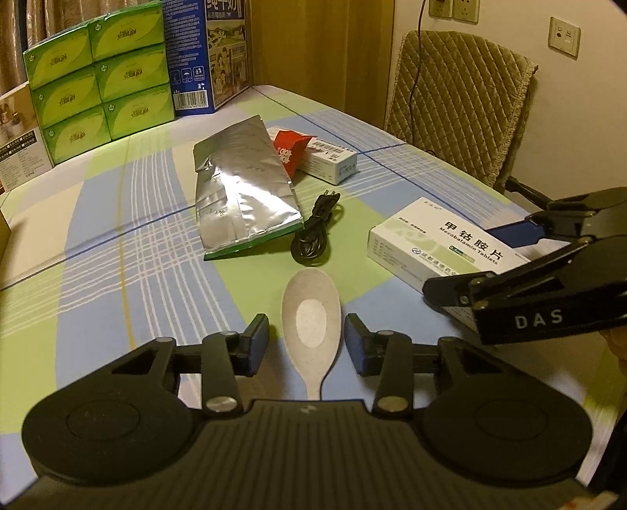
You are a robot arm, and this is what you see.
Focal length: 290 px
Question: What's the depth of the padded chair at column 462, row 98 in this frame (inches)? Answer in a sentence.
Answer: Looking through the camera, the padded chair at column 462, row 98 is about 24.6 in away.

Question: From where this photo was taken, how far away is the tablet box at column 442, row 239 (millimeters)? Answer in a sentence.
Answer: The tablet box at column 442, row 239 has a depth from the camera of 192 mm.

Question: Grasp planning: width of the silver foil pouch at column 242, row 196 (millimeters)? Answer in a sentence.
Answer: The real-world width of the silver foil pouch at column 242, row 196 is close to 80 mm.

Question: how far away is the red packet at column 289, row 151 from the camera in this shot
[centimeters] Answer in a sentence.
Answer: The red packet at column 289, row 151 appears at a camera distance of 28.2 cm.

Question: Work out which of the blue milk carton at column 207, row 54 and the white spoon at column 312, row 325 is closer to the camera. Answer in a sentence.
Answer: Of the blue milk carton at column 207, row 54 and the white spoon at column 312, row 325, the camera is closer to the white spoon.

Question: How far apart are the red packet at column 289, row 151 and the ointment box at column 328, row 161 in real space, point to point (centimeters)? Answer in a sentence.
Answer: As the crow flies, the red packet at column 289, row 151 to the ointment box at column 328, row 161 is 4.0 cm.

